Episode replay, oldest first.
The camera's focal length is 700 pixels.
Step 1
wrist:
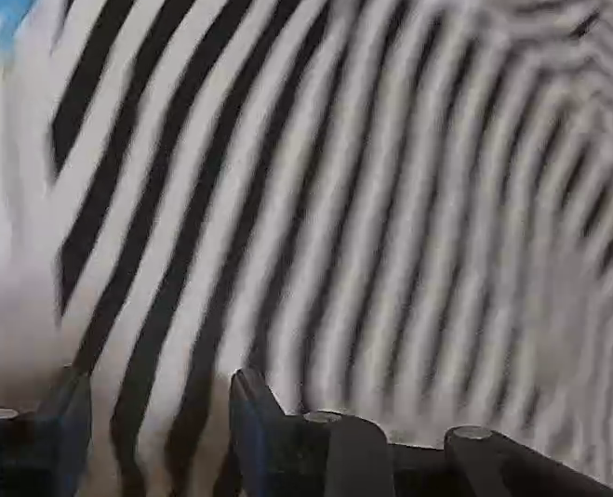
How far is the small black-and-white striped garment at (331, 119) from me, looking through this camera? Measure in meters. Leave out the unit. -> 0.231
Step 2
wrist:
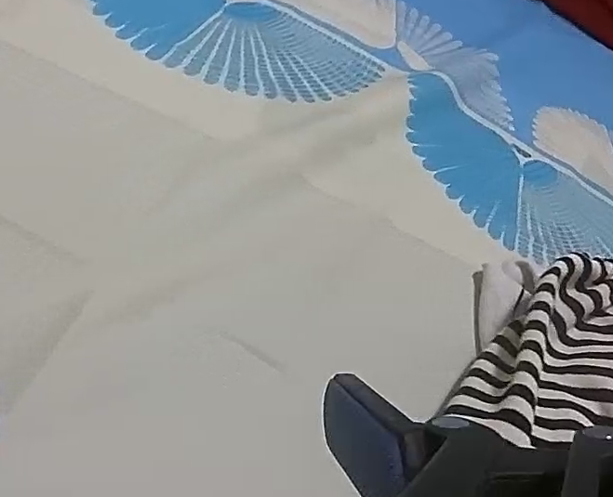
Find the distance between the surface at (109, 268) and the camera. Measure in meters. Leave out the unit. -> 0.335
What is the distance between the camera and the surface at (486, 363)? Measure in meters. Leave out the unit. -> 0.370
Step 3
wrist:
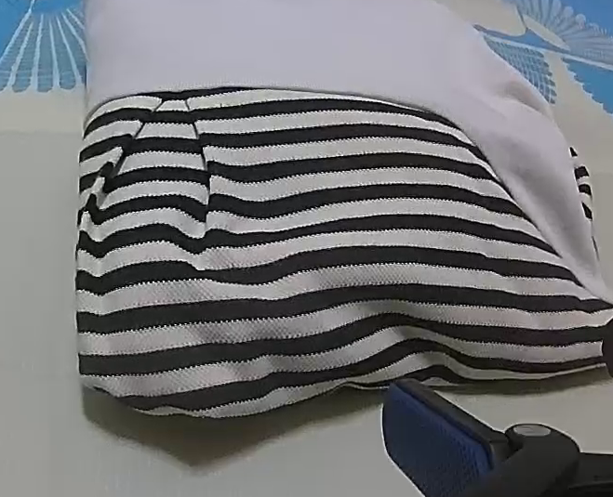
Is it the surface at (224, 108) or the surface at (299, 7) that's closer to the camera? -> surface at (224, 108)
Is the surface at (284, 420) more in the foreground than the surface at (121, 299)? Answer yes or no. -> no
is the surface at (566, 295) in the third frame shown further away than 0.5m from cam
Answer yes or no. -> no
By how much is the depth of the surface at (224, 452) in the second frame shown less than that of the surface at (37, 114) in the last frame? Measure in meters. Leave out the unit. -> 0.077
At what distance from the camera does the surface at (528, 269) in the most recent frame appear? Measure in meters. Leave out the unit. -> 0.310
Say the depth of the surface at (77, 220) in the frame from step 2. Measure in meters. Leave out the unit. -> 0.345
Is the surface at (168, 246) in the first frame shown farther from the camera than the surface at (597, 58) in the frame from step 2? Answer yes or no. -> no
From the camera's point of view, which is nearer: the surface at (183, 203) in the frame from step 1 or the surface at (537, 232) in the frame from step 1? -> surface at (183, 203) in the frame from step 1
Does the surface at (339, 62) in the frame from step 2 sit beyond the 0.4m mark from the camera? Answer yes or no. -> yes
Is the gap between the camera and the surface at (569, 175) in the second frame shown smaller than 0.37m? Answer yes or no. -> no
